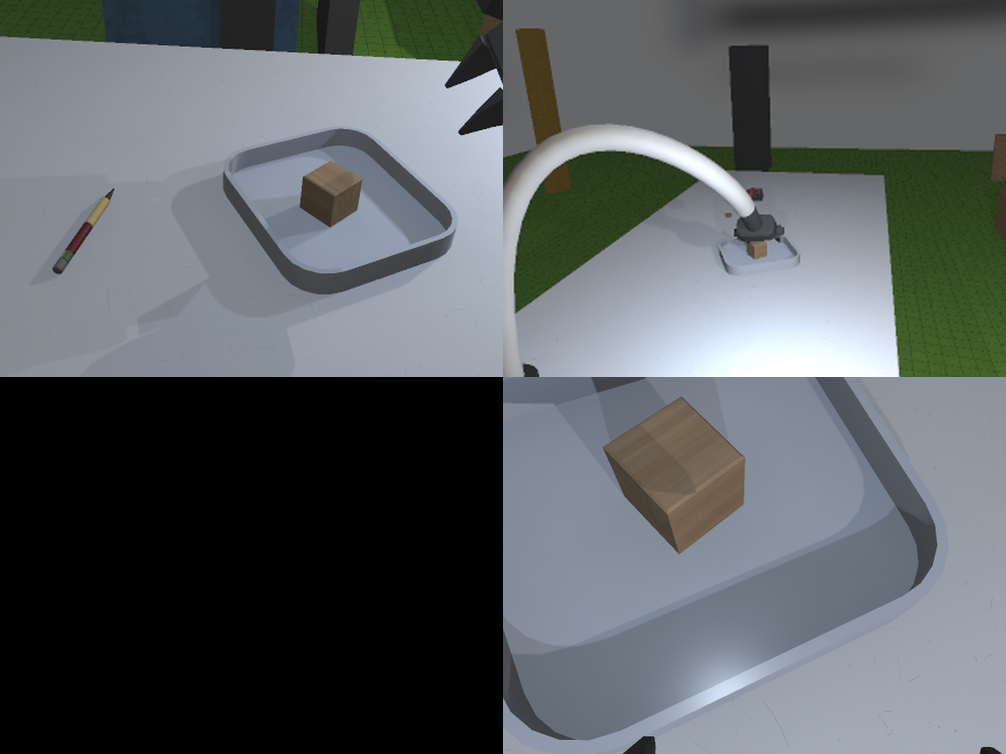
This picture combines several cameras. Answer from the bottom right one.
1. In a straight line, how far is the tray from the fingertips? Use metres. Answer in JSON.
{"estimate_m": 0.119}
2. How far do I need to slide sideways to line up with the cube? Use metres. Answer in JSON. Use signs: + is right.
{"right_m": -0.053}
3. how far do the fingers have to go forward to get to the cube
Use metres. Answer in JSON.
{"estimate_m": 0.105}
